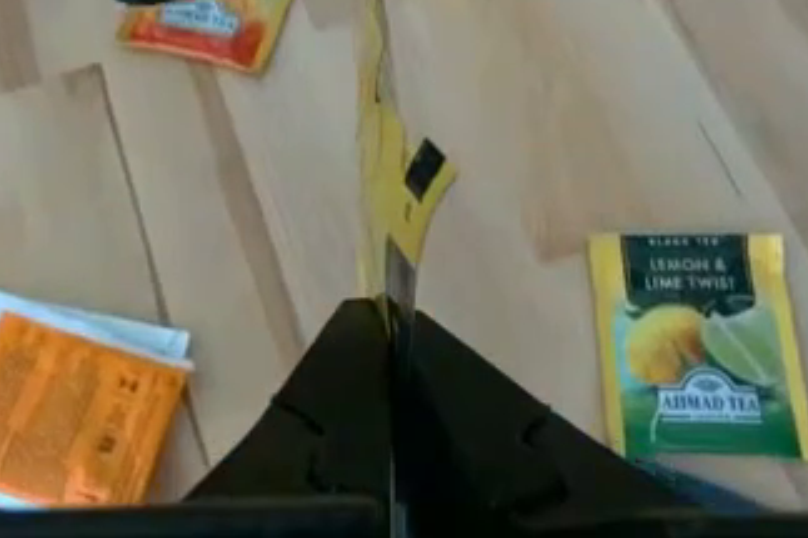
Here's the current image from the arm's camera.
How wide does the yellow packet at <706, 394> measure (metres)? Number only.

0.063

